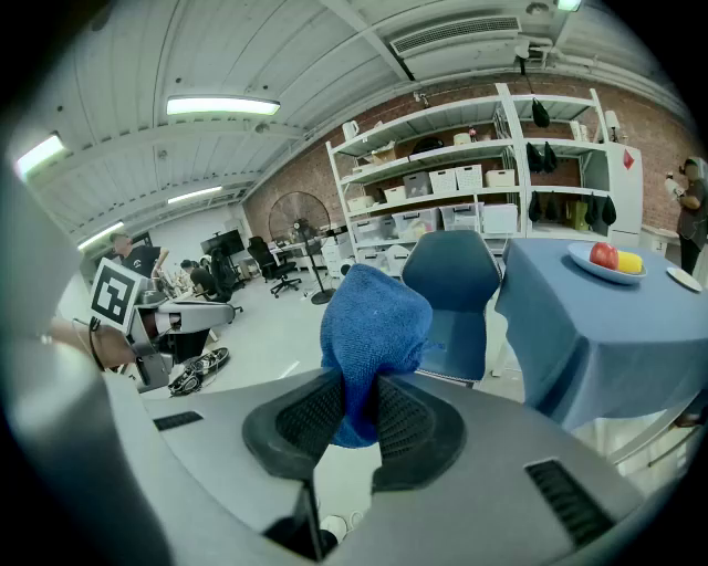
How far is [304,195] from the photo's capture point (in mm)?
1769

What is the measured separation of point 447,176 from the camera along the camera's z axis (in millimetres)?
1350

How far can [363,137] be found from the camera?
1545mm

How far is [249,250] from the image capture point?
2605mm

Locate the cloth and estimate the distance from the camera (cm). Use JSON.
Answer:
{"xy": [371, 333], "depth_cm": 10.1}

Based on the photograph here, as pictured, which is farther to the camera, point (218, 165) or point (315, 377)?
point (218, 165)

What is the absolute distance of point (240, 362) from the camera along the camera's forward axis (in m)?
1.420

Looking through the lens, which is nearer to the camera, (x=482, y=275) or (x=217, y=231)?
(x=482, y=275)

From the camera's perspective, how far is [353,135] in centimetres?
163.0

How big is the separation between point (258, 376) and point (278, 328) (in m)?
0.708

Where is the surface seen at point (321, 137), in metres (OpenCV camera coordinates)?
(-0.630, -2.569, 2.339)

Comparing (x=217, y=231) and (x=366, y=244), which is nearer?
(x=366, y=244)

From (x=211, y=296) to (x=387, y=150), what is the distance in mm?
3180

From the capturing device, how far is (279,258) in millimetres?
3652

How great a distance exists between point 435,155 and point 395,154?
1.462ft

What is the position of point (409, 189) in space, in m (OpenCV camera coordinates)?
(0.566, -1.019, 1.616)

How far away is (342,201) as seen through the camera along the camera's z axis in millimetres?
2069

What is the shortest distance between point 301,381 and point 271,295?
3.347m
